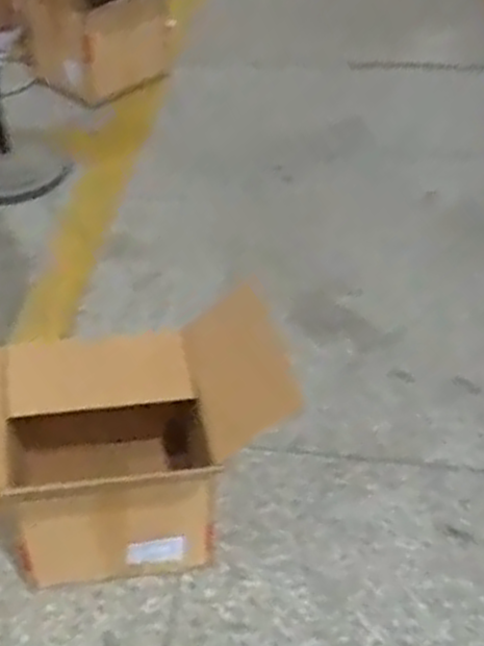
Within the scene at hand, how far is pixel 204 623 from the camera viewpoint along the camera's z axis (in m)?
1.510

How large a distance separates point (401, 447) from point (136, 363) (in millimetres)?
690

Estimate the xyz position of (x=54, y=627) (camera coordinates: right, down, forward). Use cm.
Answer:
(-34.8, 57.1, 148.0)

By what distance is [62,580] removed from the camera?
1479 mm

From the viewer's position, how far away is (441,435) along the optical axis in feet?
6.268

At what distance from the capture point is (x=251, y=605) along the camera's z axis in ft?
5.103

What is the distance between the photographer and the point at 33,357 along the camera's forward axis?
147.6 cm

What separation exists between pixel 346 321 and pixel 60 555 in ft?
2.958

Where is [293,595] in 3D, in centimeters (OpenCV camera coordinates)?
(9.7, 51.8, 156.9)

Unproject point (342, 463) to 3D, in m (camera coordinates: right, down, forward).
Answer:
(0.216, 0.309, 1.852)

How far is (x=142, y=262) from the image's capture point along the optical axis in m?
2.336

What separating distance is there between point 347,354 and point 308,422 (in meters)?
0.215

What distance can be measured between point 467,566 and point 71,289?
1.242 metres

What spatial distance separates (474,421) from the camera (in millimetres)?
1930

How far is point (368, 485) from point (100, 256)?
3.295 feet

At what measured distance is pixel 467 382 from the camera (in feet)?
6.570

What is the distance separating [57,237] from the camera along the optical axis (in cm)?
239.2

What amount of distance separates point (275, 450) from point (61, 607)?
1.934 ft
